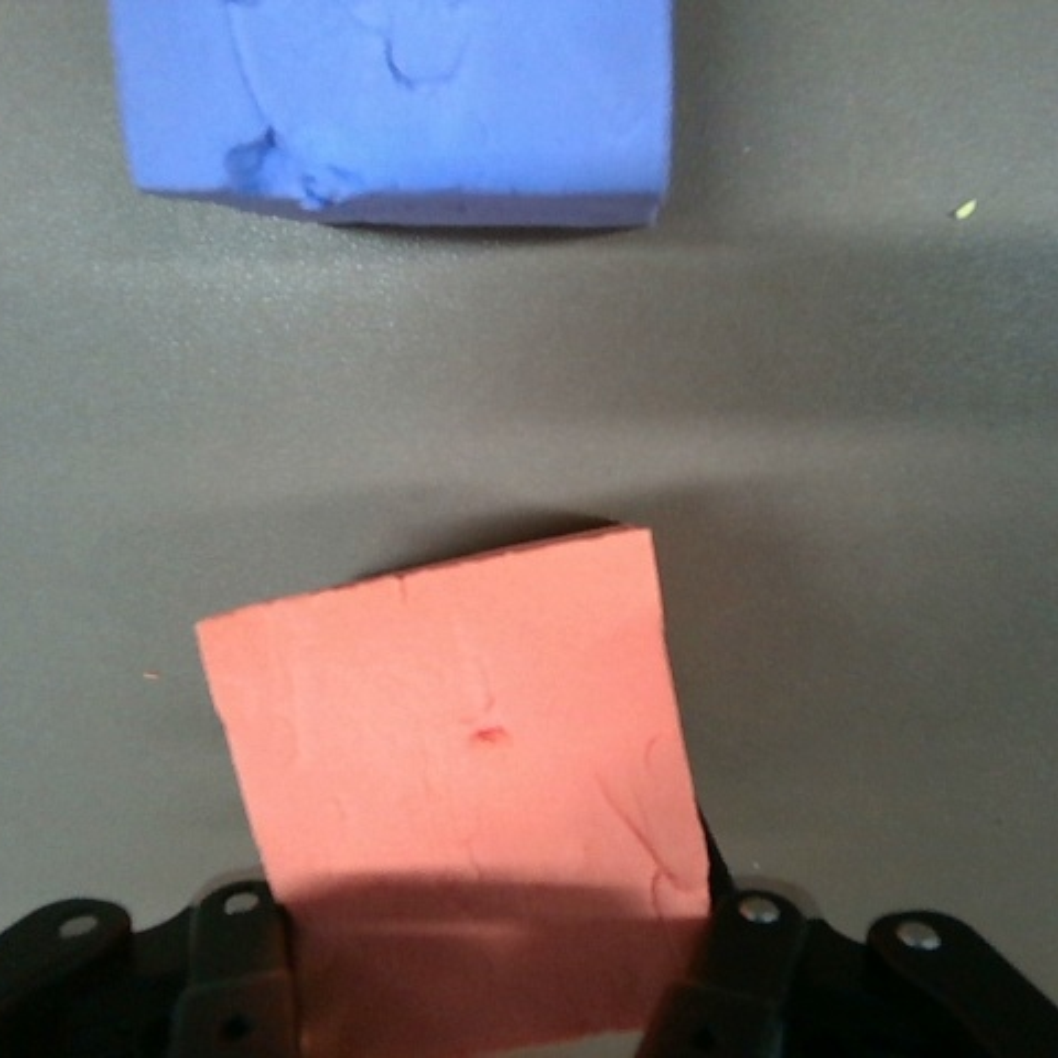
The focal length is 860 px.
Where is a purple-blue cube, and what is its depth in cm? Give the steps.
Pixel: (391, 106)
Endpoints: (120, 114), (671, 114)
Size in pixels = 671 - 120 = 551 px
True size ≈ 6.1 cm
Distance from the camera = focal length · true size / size in pixels = 860 · 6.1 / 551 = 9.5 cm
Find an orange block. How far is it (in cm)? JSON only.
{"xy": [457, 728], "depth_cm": 11.1}
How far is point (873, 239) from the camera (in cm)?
14.9
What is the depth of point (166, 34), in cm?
9.2
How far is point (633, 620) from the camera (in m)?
0.111
